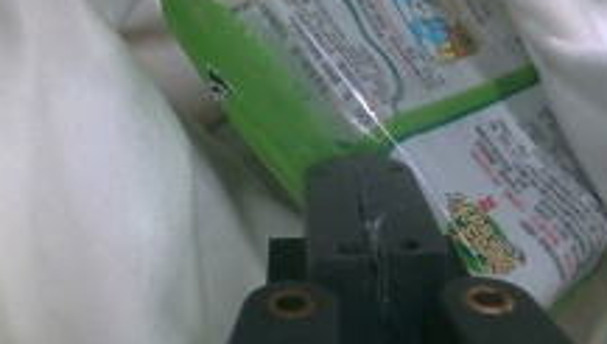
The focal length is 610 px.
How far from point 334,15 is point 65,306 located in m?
0.083

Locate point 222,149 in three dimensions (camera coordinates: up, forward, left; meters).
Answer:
(0.006, 0.165, 0.022)

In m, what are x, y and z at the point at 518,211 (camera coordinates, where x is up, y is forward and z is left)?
(-0.008, 0.131, -0.046)

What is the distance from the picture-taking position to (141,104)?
129 millimetres

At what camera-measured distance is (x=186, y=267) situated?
120 millimetres

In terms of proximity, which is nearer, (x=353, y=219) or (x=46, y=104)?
(x=353, y=219)

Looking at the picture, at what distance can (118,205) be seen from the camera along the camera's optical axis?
121 millimetres

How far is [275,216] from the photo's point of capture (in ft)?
0.521

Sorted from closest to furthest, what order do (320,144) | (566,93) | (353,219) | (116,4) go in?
1. (353,219)
2. (320,144)
3. (566,93)
4. (116,4)

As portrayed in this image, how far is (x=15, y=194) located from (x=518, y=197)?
0.112 meters

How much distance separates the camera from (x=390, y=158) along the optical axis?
112 mm

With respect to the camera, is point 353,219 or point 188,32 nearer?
point 353,219

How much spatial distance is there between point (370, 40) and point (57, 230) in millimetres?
80

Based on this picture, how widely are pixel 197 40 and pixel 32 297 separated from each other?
65 mm

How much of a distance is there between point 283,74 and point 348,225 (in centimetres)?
4.0

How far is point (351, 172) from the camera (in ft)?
0.327

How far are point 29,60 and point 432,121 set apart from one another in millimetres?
93

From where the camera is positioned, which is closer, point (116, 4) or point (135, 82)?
point (135, 82)

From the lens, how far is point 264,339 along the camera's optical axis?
0.211ft

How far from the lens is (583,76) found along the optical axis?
0.432 ft

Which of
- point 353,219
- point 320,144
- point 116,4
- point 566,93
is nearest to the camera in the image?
point 353,219

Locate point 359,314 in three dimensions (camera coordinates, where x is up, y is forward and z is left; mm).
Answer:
(-18, 79, -7)

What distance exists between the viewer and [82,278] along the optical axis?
122 millimetres
